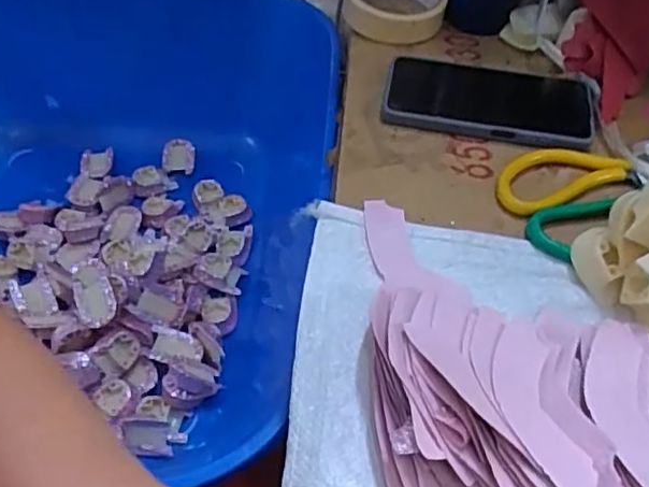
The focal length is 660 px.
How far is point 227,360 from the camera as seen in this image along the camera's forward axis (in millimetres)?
634

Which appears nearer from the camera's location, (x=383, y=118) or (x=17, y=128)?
(x=383, y=118)

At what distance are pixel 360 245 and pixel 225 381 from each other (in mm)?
245

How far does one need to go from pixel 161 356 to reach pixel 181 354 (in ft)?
0.060

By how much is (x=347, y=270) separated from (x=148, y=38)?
532 millimetres

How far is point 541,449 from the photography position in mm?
319

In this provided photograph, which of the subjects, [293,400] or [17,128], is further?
[17,128]

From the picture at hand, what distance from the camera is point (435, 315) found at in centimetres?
38.0

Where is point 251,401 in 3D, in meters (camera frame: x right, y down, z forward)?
(-0.067, 0.145, 0.594)

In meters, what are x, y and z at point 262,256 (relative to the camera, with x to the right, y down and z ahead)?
(-0.069, 0.015, 0.727)

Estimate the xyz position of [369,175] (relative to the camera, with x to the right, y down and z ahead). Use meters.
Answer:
(0.033, -0.050, 0.498)

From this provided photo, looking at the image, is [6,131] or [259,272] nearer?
[259,272]

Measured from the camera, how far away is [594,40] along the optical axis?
549 mm

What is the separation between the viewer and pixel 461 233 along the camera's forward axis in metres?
0.457

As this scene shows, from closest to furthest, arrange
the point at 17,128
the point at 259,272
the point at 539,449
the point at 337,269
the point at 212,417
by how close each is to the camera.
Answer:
1. the point at 539,449
2. the point at 337,269
3. the point at 212,417
4. the point at 259,272
5. the point at 17,128

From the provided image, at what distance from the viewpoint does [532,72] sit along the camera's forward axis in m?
0.580

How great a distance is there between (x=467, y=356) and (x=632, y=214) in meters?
0.133

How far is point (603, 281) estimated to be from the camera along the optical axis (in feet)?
1.394

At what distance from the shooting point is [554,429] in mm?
339

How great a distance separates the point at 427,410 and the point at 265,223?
1.496 feet

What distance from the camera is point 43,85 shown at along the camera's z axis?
0.931 m

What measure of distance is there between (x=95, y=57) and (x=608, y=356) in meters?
0.734

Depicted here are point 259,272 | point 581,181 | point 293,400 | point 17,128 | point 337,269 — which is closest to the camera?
point 293,400
